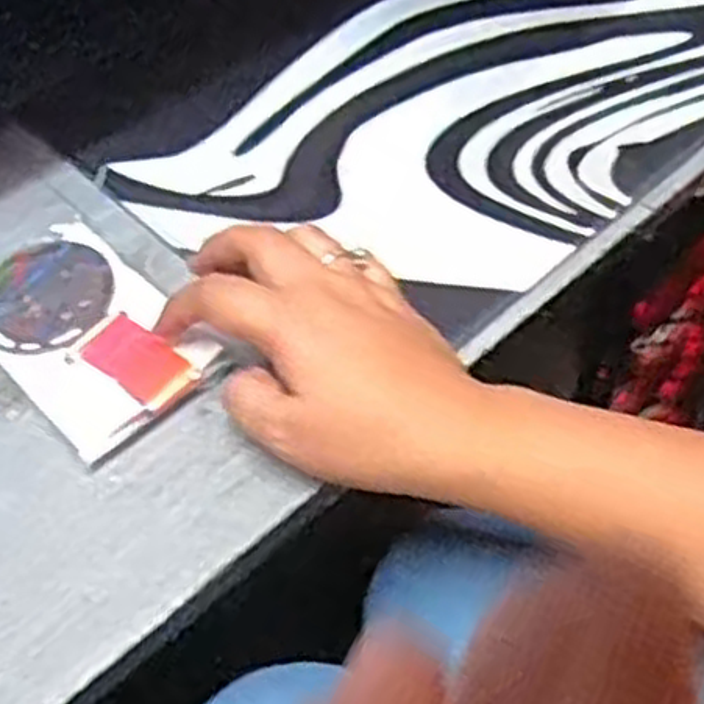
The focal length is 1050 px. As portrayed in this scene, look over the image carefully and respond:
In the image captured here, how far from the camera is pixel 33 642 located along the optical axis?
389mm

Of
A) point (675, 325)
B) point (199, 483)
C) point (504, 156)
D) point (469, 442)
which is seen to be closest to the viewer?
point (469, 442)

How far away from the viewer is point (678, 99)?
54.0 centimetres

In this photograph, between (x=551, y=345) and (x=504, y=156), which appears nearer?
(x=504, y=156)

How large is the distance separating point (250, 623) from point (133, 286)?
21.5 centimetres

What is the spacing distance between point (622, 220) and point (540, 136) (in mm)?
70

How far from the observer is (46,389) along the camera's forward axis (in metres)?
0.45

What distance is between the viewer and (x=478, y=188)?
0.51 meters

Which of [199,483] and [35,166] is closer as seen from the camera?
[199,483]

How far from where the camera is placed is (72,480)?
0.43 metres

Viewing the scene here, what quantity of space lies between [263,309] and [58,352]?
0.11 metres

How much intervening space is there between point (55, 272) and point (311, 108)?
16.3 centimetres

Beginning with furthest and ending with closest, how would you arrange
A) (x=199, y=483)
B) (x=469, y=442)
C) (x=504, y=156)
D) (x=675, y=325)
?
(x=675, y=325)
(x=504, y=156)
(x=199, y=483)
(x=469, y=442)

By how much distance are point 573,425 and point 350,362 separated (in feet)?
0.28

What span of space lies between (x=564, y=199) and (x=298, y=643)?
0.939ft

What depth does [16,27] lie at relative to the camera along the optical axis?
22.81 inches

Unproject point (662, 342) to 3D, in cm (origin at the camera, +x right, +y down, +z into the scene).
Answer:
(23.8, -0.7, 79.4)

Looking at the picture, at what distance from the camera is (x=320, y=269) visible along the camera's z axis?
1.373 ft

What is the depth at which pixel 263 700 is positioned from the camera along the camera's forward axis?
1.511ft

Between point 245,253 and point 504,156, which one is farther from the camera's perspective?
point 504,156

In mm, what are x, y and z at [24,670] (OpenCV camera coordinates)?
(-115, 111, 382)

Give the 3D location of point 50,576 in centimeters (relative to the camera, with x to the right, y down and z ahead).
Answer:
(-11.2, 8.4, 40.5)

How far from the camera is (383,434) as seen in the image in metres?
0.39
